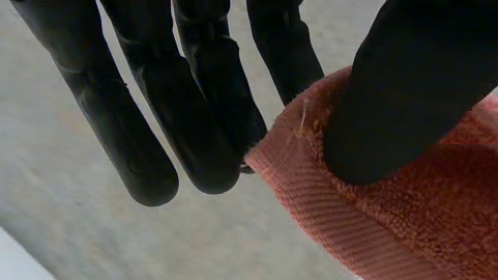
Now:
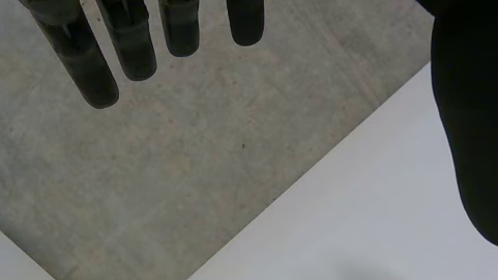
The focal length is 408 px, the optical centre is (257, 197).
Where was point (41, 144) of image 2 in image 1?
[148, 263]
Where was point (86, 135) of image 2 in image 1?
[183, 254]
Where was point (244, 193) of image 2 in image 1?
out of view
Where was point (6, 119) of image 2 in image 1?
[121, 246]
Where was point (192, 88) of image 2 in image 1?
[265, 212]
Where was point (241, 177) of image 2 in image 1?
out of view
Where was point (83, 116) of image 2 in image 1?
[180, 239]
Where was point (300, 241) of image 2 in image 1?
out of view
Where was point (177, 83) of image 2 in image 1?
[254, 208]
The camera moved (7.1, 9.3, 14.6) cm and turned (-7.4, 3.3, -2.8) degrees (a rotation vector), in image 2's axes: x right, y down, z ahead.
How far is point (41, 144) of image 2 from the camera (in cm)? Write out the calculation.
Same point in image 1: (148, 263)
Lens distortion: small
Corrected for the turn = (148, 263) rotated by (7.4, -3.3, 2.8) degrees = (122, 204)
Shift in x = 122 - 41 = 81 px
Pixels from centre = 122 - 257 = -135 px
Depth = (focal length * move right - pixels from centre * move ahead) / shift = (408 * 7.1 - (-135) * 14.6) / 81 = (2896.8 - (-1971)) / 81 = 4867.8 / 81 = 60.1 cm
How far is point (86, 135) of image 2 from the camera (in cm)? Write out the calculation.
Same point in image 1: (183, 254)
Lens distortion: small
Corrected for the turn = (183, 254) rotated by (7.4, -3.3, 2.8) degrees = (158, 197)
Shift in x = 158 - 86 = 72 px
Pixels from centre = 158 - 257 = -99 px
Depth = (focal length * move right - pixels from centre * move ahead) / shift = (408 * 7.1 - (-99) * 14.6) / 72 = (2896.8 - (-1445.4)) / 72 = 4342.2 / 72 = 60.3 cm
